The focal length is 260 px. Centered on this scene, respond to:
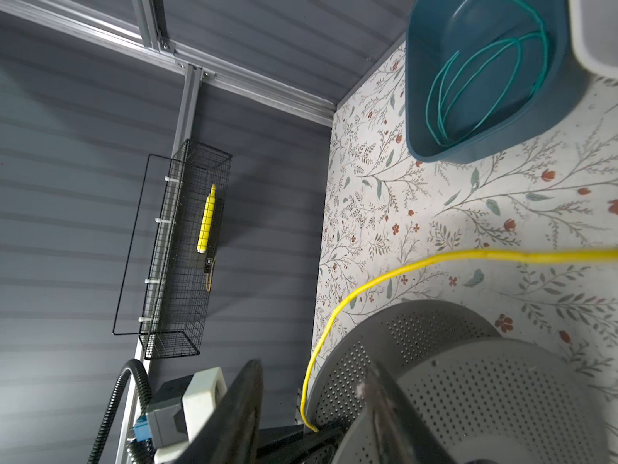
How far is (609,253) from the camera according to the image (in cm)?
19.6

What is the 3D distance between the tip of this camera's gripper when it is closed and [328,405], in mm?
141

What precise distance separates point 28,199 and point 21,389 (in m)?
0.336

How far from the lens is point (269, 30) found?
0.543m

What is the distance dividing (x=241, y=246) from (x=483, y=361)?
1.922ft

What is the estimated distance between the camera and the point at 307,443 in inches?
7.93

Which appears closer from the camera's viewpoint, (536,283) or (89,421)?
(536,283)

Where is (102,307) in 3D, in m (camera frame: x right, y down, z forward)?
(-0.427, 0.145, 0.553)

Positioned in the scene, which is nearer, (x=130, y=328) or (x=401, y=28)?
(x=401, y=28)

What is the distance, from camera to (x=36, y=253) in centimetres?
51.8

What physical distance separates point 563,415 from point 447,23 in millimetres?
435

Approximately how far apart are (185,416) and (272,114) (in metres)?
0.689

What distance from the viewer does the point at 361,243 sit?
1.681 ft

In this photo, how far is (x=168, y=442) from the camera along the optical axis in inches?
7.08

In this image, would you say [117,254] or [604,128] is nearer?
[604,128]

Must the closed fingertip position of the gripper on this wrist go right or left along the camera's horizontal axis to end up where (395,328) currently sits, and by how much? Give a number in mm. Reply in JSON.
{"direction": "right", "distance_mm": 69}

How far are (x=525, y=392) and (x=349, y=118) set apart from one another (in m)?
0.592

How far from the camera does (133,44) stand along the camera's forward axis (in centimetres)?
58.4

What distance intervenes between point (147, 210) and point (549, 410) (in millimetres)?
684

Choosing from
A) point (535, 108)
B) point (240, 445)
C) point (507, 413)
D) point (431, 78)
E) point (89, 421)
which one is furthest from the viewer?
point (89, 421)

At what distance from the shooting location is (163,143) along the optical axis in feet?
2.007

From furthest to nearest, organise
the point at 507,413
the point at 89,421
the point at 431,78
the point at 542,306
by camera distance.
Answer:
1. the point at 89,421
2. the point at 431,78
3. the point at 542,306
4. the point at 507,413

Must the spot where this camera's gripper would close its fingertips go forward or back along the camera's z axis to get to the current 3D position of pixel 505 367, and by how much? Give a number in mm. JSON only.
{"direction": "forward", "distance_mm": 55}

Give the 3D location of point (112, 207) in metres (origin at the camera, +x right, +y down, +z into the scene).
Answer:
(-0.422, -0.050, 0.569)

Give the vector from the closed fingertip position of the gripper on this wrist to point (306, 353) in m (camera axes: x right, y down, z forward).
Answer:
(-0.009, 0.262, 0.622)

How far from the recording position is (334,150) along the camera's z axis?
0.689m

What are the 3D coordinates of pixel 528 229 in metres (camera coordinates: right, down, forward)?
(0.214, -0.002, 0.248)
